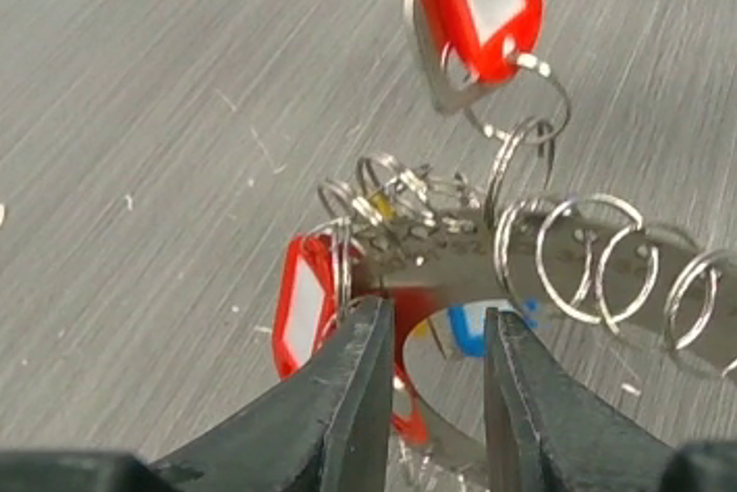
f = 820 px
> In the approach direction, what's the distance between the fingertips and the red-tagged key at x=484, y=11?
Around 1.1 cm forward.
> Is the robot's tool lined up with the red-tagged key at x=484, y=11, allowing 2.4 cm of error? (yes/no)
No
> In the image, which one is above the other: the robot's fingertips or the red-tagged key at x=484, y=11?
The red-tagged key at x=484, y=11 appears above the robot's fingertips in the image.
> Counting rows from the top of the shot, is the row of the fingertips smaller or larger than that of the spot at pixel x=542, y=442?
The row number is smaller for the fingertips.
